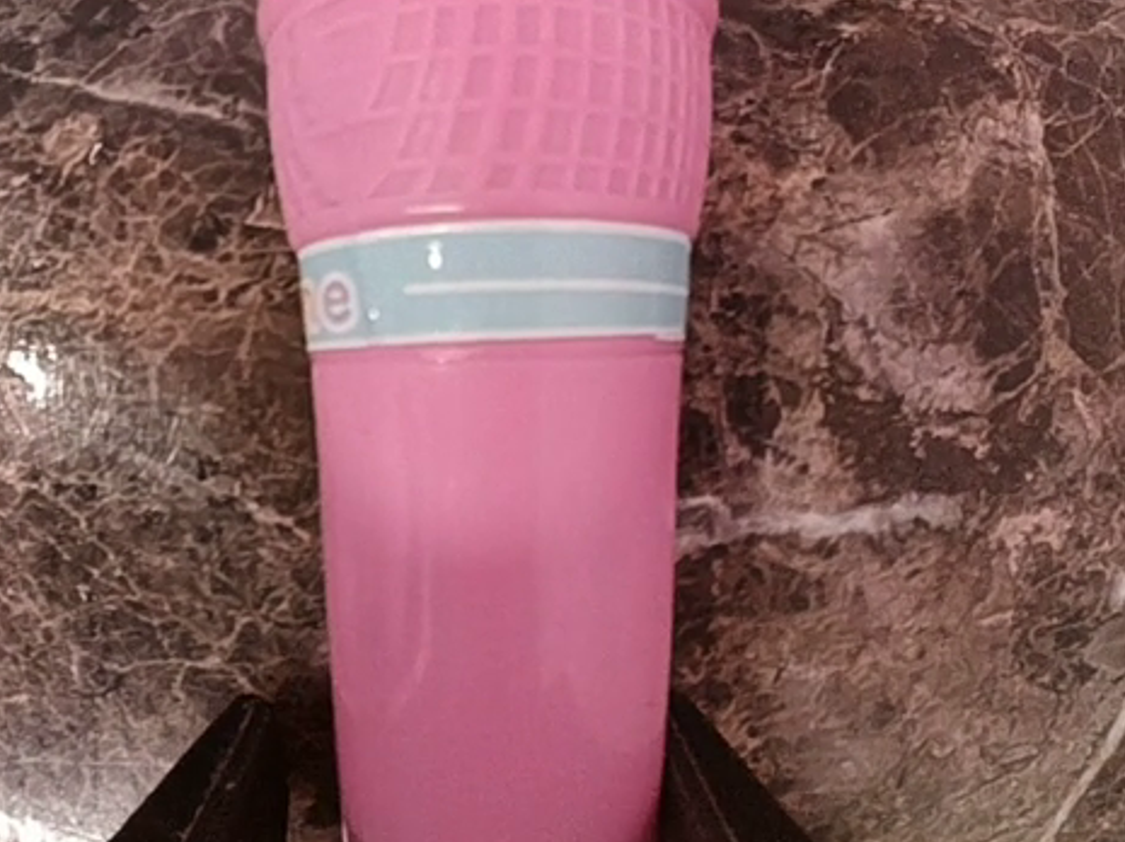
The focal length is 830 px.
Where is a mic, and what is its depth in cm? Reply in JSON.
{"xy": [489, 8], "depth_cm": 6.2}
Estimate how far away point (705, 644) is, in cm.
9.7
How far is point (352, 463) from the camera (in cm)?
7.0
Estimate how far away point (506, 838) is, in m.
0.066
